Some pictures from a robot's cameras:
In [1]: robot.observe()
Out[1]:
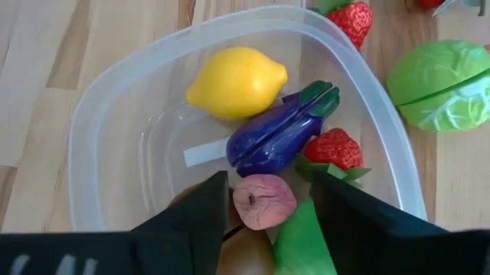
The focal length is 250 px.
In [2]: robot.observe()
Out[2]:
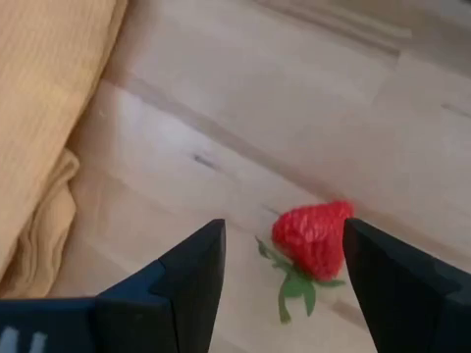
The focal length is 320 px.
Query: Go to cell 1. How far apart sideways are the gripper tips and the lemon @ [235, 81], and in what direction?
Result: Looks like 0.018 metres to the left.
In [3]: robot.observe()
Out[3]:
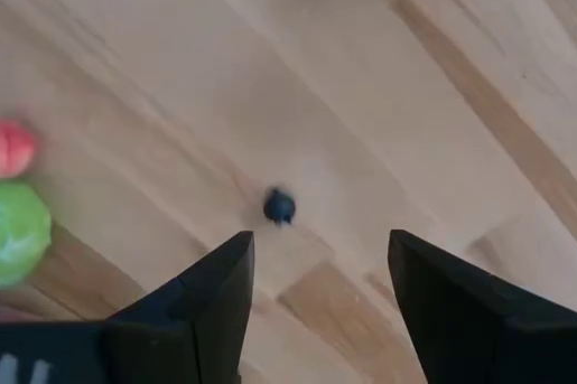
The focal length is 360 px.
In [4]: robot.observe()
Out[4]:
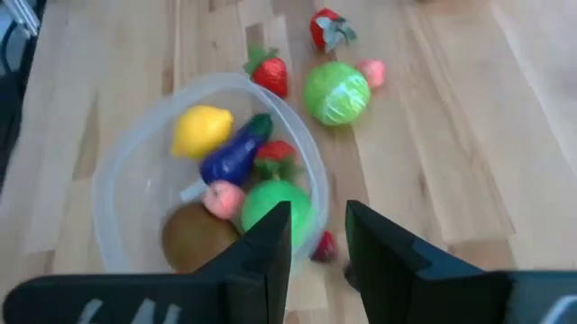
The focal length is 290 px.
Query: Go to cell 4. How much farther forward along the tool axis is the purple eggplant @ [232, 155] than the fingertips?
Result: 0.115 metres in the pointing direction.
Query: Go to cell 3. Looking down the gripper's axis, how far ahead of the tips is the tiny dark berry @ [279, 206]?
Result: About 0.056 metres.
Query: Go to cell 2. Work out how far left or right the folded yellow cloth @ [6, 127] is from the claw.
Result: Best guess: 0.129 metres to the left.
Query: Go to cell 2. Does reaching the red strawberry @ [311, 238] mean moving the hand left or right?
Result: Going by the photo, right.
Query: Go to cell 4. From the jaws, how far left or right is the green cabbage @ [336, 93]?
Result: That's 0.021 metres to the right.
